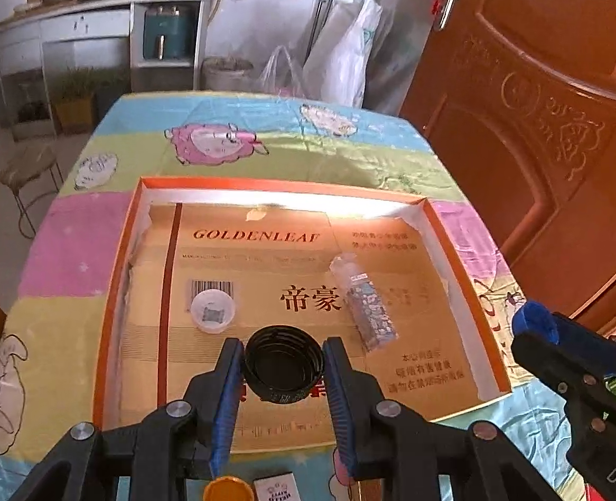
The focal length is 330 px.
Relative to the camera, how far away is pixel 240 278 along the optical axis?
25.0 centimetres

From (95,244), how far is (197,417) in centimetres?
23.6

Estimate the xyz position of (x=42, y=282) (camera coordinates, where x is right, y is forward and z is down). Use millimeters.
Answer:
(-219, 202, 24)

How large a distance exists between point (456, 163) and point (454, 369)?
0.688m

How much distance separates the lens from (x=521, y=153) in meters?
0.572

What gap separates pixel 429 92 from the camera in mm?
854

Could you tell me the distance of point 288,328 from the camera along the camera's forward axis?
0.124m

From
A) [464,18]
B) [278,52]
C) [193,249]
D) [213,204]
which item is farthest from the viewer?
[278,52]

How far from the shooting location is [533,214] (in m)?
0.554

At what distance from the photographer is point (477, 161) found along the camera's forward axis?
2.317 ft

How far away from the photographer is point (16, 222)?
36.46 inches

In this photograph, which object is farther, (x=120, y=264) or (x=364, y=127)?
(x=364, y=127)

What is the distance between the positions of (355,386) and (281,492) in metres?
0.124

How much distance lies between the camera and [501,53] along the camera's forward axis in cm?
56.5

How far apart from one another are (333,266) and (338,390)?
181 mm

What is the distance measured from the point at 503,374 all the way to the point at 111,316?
0.302 meters

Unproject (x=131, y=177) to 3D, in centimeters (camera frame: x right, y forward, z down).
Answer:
(-19.0, 31.0, -8.2)

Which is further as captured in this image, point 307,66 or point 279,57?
point 307,66

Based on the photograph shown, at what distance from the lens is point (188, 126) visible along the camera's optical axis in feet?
1.317

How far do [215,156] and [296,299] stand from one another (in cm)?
21.5

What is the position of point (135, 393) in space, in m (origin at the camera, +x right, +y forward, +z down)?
(-0.111, 0.175, 0.093)

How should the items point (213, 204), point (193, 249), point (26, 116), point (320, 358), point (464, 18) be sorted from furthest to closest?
point (26, 116) > point (464, 18) > point (213, 204) > point (193, 249) > point (320, 358)

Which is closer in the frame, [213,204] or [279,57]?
[213,204]
